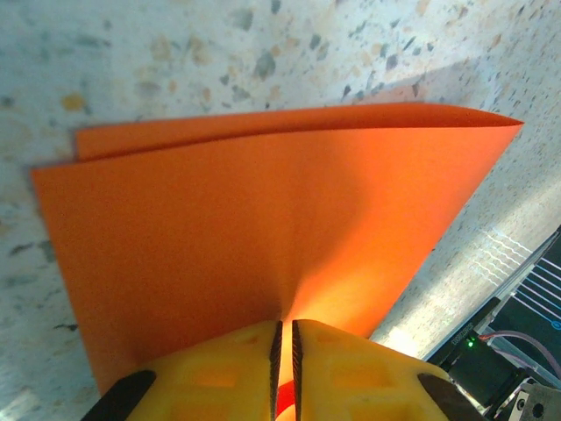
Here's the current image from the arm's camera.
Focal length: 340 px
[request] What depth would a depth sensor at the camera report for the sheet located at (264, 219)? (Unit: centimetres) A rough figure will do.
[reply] 6
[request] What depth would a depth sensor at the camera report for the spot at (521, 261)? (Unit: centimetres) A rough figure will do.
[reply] 44
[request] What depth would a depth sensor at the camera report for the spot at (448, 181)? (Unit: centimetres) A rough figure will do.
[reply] 11
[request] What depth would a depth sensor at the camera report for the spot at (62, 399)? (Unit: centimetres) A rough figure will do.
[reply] 6
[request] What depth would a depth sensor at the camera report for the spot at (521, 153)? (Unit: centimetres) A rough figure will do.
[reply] 15
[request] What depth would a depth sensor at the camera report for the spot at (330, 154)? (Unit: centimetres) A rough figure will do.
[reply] 6
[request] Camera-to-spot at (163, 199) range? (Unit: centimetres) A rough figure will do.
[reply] 5
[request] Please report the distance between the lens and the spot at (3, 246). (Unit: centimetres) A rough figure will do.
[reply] 4
